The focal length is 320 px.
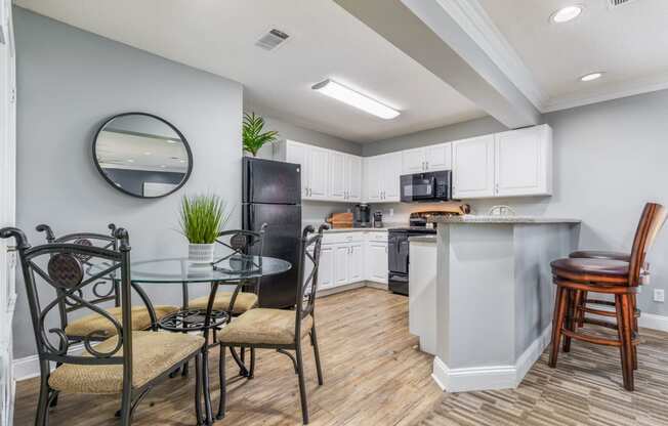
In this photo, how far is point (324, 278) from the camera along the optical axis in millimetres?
4238

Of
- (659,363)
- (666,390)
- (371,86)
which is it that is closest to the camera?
(666,390)

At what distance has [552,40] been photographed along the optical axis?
2482 millimetres

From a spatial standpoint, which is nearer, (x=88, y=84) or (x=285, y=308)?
(x=88, y=84)

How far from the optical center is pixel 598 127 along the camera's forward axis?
3412 mm

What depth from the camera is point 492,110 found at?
10.2 feet

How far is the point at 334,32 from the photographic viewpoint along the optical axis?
94.1 inches

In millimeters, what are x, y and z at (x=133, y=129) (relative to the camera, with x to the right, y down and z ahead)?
(-1616, -674, 2576)

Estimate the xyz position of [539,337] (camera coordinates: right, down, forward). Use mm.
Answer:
(1596, 967, 2480)

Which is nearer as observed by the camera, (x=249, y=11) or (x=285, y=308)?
(x=249, y=11)

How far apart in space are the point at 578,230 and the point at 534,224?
65.4 inches

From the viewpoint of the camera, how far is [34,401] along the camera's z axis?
6.05ft

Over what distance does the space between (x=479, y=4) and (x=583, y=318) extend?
2.38 m

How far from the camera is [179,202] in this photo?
2824 mm

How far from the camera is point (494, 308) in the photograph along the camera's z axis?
2037 mm

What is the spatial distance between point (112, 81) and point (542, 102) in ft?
13.9

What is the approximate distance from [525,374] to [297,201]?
263 cm

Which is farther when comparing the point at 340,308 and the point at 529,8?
the point at 340,308

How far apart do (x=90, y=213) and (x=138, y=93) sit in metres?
1.03

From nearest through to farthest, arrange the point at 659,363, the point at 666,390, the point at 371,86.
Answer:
the point at 666,390 < the point at 659,363 < the point at 371,86

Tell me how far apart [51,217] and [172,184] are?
2.73ft

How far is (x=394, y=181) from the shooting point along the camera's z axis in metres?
5.01

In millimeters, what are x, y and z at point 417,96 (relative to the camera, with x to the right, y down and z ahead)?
(943, -1313, 3604)
